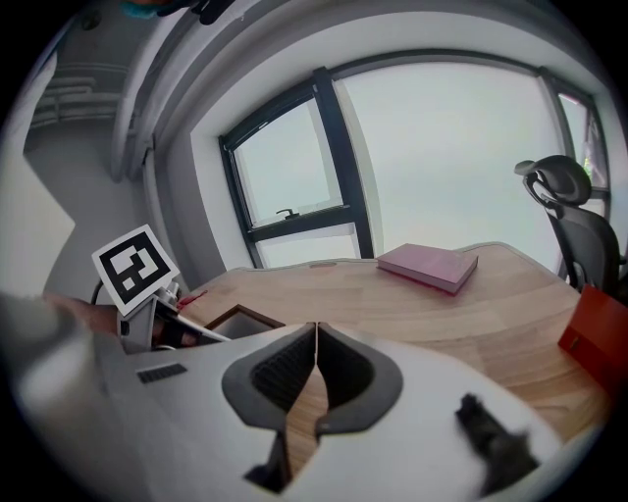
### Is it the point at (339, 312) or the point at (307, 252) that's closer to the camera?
The point at (339, 312).

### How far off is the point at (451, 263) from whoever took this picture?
0.284 m.

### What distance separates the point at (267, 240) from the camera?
1.178 m.

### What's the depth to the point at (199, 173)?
0.815 m.

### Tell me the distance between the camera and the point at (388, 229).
0.823 m.

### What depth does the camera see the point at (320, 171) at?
0.846 m.

